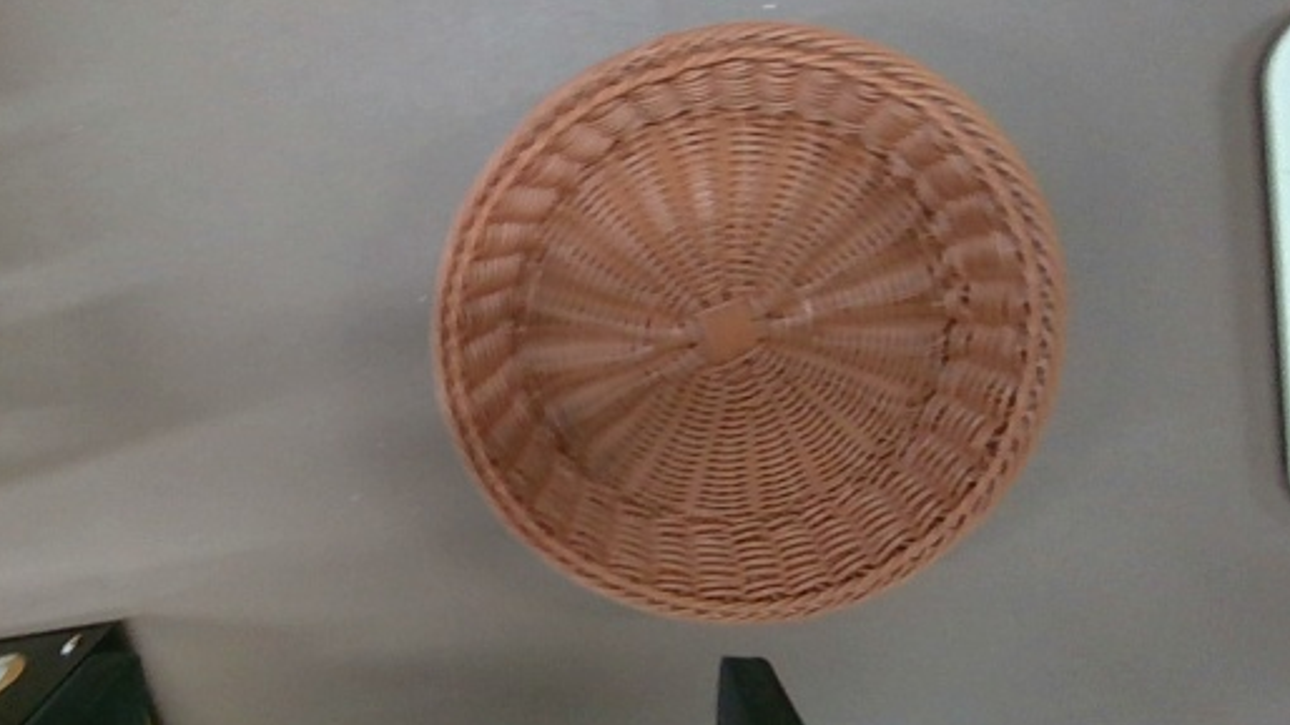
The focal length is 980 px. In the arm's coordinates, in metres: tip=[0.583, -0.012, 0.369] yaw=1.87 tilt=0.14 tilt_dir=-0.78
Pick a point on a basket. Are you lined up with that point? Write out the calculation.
Basket: pixel (751, 322)
Where the gripper would land: (570, 301)
Offset right in the picture ~ 0.093 m
Offset up in the picture ~ -0.010 m
Picture right, in the arm's axes = (cos(yaw), sin(yaw)) = (cos(1.87), sin(1.87)) = (-0.295, 0.956)
Picture up, in the arm's axes = (-sin(yaw), cos(yaw)) = (-0.956, -0.295)
Move = offset right * picture right + offset up * picture up = 0.093 * (-0.295, 0.956) + (-0.010) * (-0.956, -0.295) = (-0.018, 0.092) m
Target = tip + move = (0.583, -0.012) + (-0.018, 0.092) = (0.565, 0.080) m
Length of the move = sqrt((-0.018)**2 + 0.092**2) = 0.094 m
Lined up (within 0.02 m)? 0.094 >= 0.02, so no
